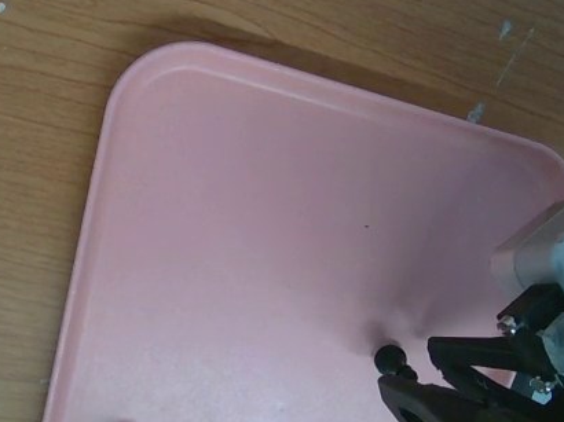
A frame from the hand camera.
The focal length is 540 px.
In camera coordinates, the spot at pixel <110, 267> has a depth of 8.8 in.
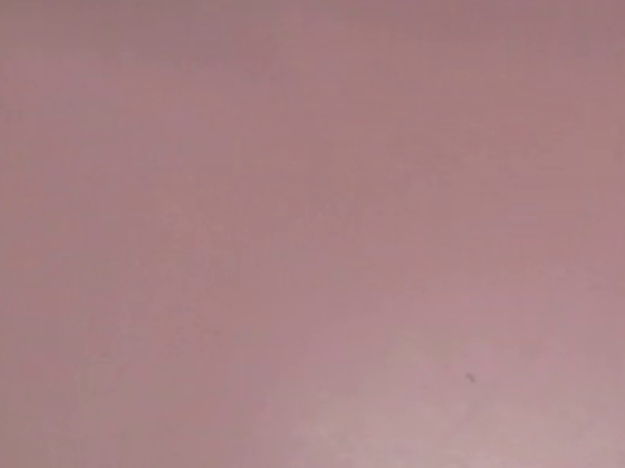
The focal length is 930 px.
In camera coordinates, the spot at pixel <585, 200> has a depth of 6.3 in.
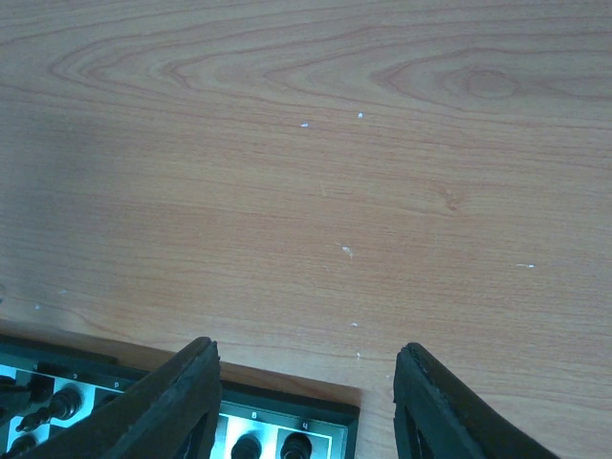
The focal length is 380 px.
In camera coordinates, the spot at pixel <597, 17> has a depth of 8.3 in.
